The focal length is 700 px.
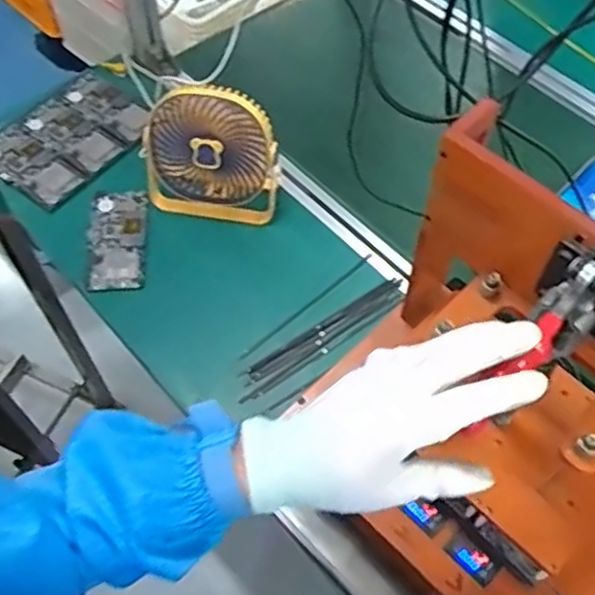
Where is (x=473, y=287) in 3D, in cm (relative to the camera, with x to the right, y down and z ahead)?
(14.5, -0.8, 57.5)

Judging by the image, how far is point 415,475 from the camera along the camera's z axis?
0.414 meters

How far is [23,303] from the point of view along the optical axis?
2.195m

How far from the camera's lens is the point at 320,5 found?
1.213 metres

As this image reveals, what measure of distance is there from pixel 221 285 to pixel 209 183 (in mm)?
140

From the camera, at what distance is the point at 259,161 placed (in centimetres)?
85.7

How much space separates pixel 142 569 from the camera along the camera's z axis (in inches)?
16.52

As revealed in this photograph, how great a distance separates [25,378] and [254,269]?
86.5 centimetres

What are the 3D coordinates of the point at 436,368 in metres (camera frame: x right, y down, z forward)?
(0.082, 0.042, 0.411)

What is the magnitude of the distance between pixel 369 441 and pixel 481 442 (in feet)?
0.785

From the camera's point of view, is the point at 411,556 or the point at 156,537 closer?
the point at 156,537

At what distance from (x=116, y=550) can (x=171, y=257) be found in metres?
0.523

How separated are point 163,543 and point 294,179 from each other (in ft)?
2.096

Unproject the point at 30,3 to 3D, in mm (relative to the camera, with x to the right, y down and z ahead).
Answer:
(-732, -805, 1905)

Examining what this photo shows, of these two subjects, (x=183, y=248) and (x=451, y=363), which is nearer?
(x=451, y=363)

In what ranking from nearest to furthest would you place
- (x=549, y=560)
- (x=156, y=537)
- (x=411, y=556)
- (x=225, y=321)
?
1. (x=156, y=537)
2. (x=549, y=560)
3. (x=411, y=556)
4. (x=225, y=321)

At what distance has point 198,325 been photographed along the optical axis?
0.835 meters

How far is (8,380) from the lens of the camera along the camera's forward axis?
150.0cm

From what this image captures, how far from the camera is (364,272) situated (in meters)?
0.864

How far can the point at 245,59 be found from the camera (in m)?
1.208

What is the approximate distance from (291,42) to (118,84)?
36.0 cm

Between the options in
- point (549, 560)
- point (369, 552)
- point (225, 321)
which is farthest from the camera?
point (225, 321)

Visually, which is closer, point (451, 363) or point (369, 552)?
point (451, 363)
